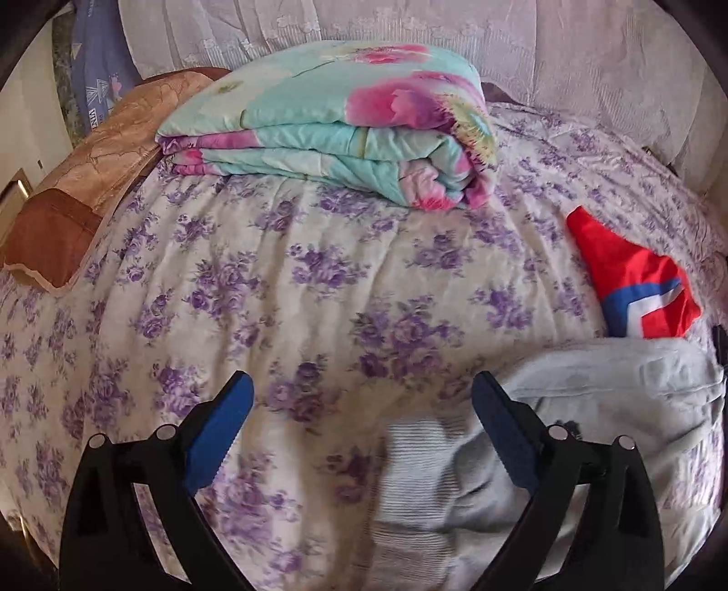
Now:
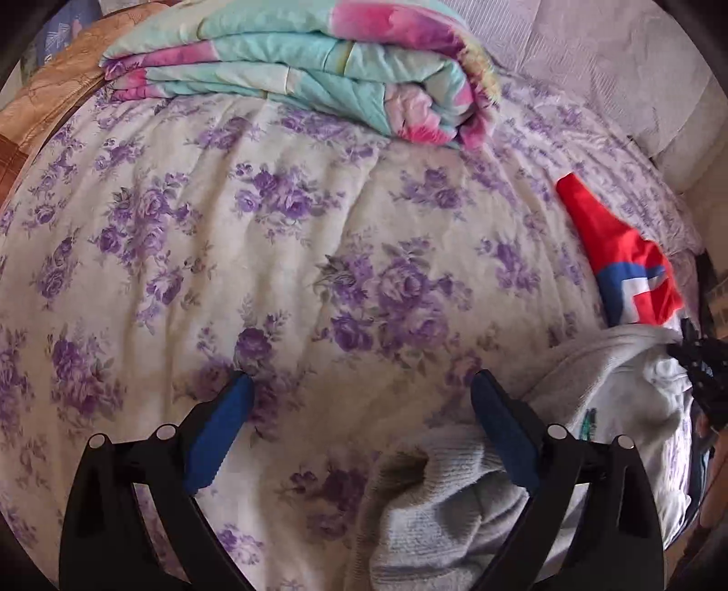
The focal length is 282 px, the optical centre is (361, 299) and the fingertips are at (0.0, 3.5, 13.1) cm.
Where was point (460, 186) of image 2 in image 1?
[462, 246]
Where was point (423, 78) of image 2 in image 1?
[427, 154]
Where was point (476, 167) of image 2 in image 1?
[480, 225]
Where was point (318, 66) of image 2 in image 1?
[343, 152]
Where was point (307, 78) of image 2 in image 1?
[336, 163]
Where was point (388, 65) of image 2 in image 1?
[397, 147]
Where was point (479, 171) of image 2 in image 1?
[483, 228]
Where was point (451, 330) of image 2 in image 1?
[444, 361]
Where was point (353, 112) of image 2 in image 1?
[376, 189]
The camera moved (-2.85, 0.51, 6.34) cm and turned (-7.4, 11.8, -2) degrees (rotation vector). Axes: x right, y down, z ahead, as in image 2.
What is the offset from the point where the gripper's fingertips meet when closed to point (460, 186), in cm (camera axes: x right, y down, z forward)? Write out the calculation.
In image 1: (462, 246)
Lens distortion: large, but it has little effect on this depth
Corrected for the turn = (462, 246) rotated by (7.4, -11.8, 2) degrees = (405, 213)
Parallax in x = 405 - 460 = -55 px
Pixels from centre = 405 - 361 = 44 px
Depth = (focal length · move right - pixels from centre · move ahead) / parallax = (282 · (-2.85) - 44 · 6.34) / (-55) = (-803.7 - 278.96) / (-55) = -1082.66 / (-55) = 19.7 cm
Right of the camera ≈ 7.6 cm
Down from the camera ≈ -8.7 cm
Offset = (right, down, depth) - fingertips = (7.6, -8.7, 19.7) - (0.0, 3.5, 13.1) = (7.6, -12.2, 6.6) cm
Between the fingers? no
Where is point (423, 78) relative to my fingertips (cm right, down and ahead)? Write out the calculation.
In image 1: (427, 154)
Lens distortion: too large to triangulate
Depth by eye ≈ 16.6 cm
Right of the camera ≈ 4.8 cm
Down from the camera ≈ -17.3 cm
Offset = (right, down, depth) - fingertips = (4.8, -17.3, 16.6) - (0.0, 3.5, 13.1) = (4.8, -20.8, 3.5) cm
Between the fingers? no
